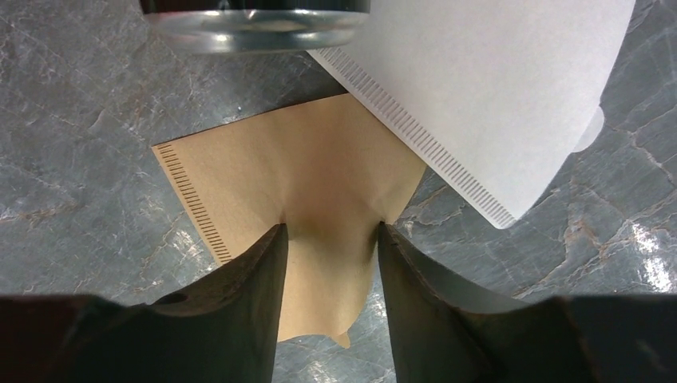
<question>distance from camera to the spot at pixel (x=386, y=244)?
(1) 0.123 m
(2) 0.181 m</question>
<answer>(1) 0.123 m</answer>
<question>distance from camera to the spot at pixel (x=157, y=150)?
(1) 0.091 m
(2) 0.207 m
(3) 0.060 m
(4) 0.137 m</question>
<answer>(4) 0.137 m</answer>
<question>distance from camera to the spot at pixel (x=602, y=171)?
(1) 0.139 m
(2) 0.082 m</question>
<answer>(1) 0.139 m</answer>
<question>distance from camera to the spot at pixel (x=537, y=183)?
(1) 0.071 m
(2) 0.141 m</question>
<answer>(2) 0.141 m</answer>
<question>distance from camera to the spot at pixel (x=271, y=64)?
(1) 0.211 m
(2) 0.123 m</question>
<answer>(2) 0.123 m</answer>
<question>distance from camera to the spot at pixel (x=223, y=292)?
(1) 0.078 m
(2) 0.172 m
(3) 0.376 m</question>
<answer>(1) 0.078 m</answer>
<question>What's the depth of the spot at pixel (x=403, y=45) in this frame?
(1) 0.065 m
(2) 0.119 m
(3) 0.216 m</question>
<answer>(2) 0.119 m</answer>
